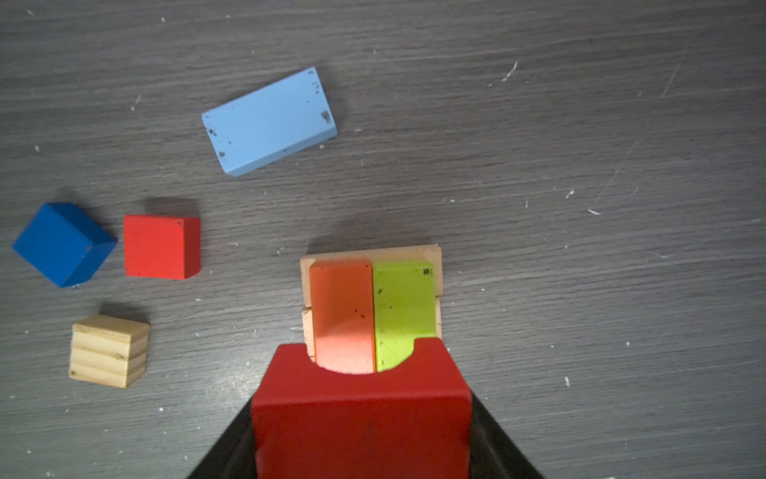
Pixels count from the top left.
the light blue bar near (270, 120) distance from lens - 13.1 cm
the lime green bar near (405, 307) distance from lens - 12.7 cm
the red arch block distance from lens - 6.8 cm
the plain tan cube near (107, 350) distance from lens - 14.6 cm
the orange bar near (341, 315) distance from lens - 12.6 cm
the red cube near (160, 246) distance from lens - 13.7 cm
